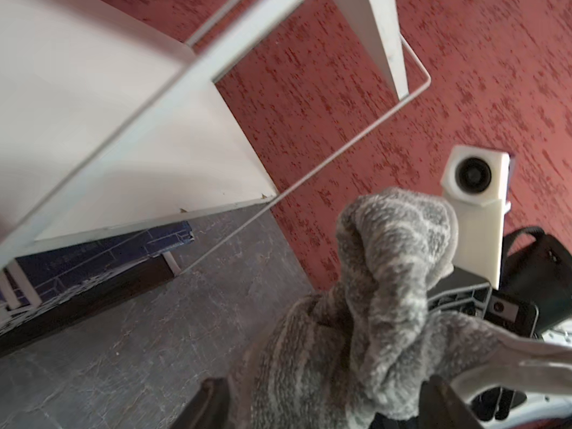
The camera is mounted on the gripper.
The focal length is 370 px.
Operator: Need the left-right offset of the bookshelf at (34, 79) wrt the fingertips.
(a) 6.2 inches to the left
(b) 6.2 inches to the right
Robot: a
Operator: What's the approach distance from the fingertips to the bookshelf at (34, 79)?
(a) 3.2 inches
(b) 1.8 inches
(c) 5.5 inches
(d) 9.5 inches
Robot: c
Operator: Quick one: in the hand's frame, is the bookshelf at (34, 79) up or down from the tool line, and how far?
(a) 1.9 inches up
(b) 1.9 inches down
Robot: a
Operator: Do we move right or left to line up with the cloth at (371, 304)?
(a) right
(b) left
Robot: a
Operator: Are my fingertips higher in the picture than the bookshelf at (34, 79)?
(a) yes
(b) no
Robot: b
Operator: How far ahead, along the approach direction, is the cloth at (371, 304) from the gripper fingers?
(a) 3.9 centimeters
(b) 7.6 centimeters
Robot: a
